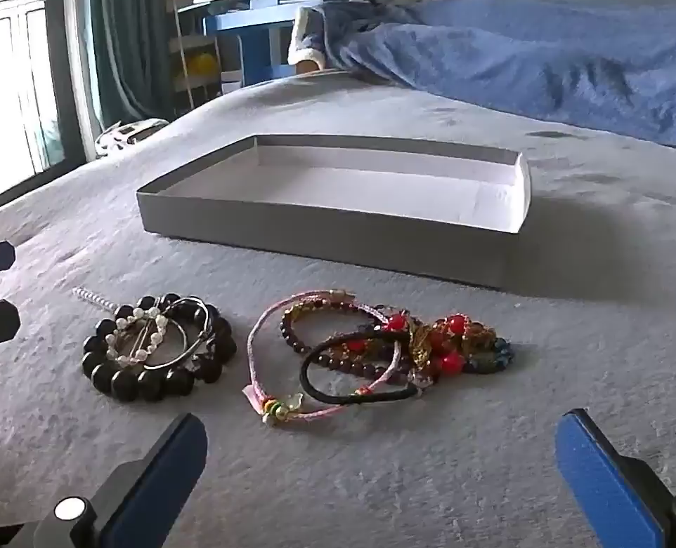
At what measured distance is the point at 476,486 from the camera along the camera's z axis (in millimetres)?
134

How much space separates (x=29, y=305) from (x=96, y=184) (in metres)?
0.26

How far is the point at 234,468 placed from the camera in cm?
14.8

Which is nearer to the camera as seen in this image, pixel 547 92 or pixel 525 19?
pixel 547 92

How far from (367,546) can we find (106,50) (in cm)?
223.4

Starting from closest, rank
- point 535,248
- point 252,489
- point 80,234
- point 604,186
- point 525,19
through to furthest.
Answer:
1. point 252,489
2. point 535,248
3. point 80,234
4. point 604,186
5. point 525,19

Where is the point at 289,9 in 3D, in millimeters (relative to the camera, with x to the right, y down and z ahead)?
(-209, -1024, 1441)

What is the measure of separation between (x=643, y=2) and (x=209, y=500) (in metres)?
1.97

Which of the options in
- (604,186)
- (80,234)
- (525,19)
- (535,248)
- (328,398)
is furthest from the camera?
(525,19)

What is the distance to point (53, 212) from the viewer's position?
1.364 ft

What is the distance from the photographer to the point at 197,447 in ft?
0.32

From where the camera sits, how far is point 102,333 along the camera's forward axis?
0.21 meters

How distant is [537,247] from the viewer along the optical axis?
0.29 meters

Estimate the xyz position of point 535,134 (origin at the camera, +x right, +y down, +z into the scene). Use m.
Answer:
(0.303, -0.223, 0.599)

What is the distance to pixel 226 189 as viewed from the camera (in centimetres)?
42.0

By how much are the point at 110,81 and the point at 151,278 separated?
199.3cm

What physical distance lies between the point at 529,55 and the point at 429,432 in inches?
38.86

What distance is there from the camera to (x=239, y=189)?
419mm

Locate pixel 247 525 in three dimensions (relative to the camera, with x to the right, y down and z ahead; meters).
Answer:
(-0.032, 0.084, 0.127)

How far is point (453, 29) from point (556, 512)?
3.787 feet

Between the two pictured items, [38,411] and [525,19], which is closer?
[38,411]

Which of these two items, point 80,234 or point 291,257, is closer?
point 291,257

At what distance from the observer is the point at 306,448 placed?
0.512 feet
